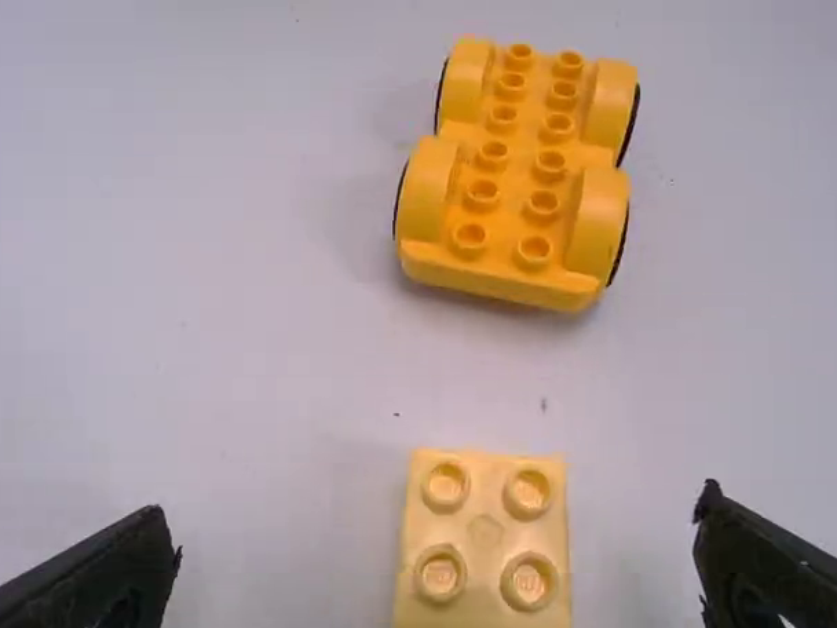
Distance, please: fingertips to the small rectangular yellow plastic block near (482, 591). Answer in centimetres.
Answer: 1.4
